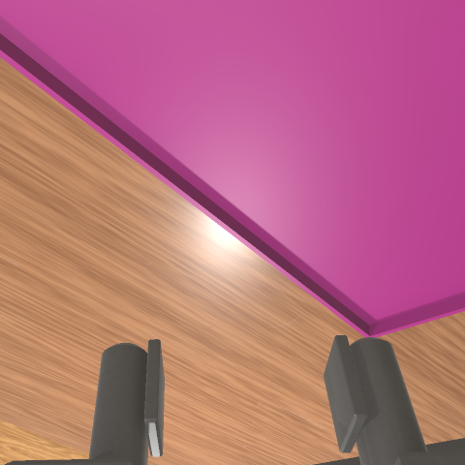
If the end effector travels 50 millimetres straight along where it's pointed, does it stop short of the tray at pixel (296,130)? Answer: yes
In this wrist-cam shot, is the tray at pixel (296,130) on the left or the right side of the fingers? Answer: right
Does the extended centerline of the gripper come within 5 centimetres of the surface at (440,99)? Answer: no
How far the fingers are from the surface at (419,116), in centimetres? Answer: 13.2 centimetres
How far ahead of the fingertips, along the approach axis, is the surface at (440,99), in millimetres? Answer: 107 millimetres
